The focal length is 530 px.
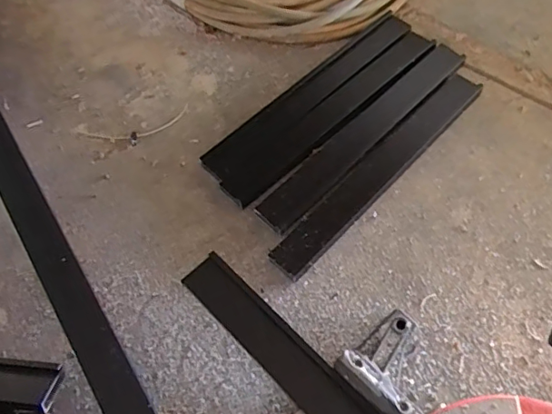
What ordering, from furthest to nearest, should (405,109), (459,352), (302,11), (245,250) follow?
(302,11) > (405,109) > (245,250) > (459,352)

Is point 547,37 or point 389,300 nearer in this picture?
point 389,300

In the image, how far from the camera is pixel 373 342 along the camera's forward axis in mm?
564

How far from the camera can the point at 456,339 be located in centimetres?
58.0

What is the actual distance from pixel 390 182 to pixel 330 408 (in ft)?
0.998

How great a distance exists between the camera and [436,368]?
0.565 metres

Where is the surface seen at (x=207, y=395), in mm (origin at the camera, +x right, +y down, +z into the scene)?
(-73, 202, 562)

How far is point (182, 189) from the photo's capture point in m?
0.686

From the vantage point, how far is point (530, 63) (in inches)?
29.71

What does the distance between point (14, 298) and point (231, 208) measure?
0.908ft

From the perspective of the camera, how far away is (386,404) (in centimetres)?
43.2

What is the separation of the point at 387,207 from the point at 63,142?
1.479ft

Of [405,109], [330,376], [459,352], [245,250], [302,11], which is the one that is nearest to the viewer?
[330,376]

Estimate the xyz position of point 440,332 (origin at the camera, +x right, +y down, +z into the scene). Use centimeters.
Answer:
(18.3, 14.0, 58.3)

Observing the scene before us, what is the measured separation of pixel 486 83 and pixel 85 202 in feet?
1.872

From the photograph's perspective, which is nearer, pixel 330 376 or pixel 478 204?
pixel 330 376

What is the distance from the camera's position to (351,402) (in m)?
0.475

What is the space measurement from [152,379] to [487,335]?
36.9cm

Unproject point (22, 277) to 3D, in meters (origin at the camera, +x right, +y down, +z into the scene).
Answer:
(-0.307, 0.085, 0.635)

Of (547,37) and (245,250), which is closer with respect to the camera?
(245,250)

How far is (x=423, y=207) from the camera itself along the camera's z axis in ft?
2.166

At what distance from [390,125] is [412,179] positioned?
0.264 feet

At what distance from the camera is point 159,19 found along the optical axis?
2.739 ft
